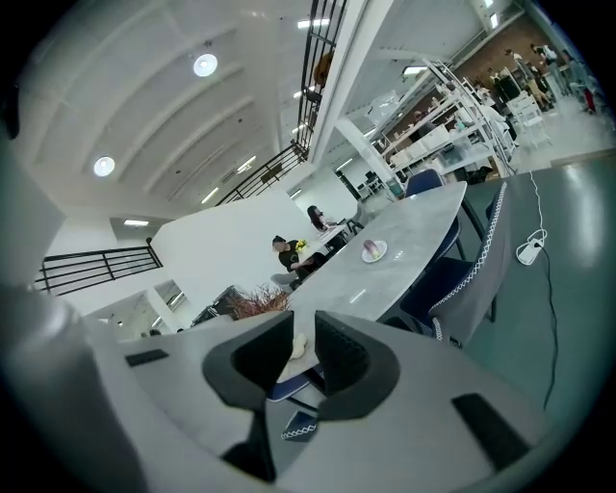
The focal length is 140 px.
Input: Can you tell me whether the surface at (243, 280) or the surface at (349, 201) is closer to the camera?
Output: the surface at (243, 280)
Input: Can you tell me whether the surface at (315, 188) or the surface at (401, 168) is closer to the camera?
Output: the surface at (401, 168)
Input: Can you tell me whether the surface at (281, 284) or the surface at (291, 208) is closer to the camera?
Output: the surface at (281, 284)
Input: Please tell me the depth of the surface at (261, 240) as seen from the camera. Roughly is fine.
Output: 12 ft
